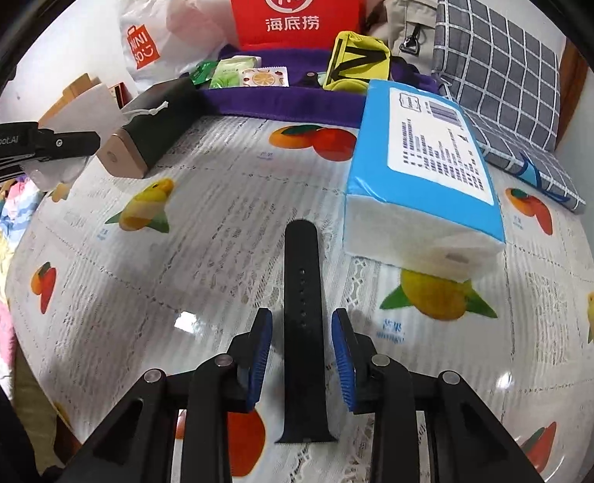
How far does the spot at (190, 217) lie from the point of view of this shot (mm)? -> 168mm.
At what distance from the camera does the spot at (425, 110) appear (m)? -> 0.137m.
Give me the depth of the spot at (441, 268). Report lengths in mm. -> 122mm.
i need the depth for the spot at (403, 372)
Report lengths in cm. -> 6.5cm.
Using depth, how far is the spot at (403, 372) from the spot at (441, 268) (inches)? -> 3.2in.
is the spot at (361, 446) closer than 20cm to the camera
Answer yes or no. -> Yes.
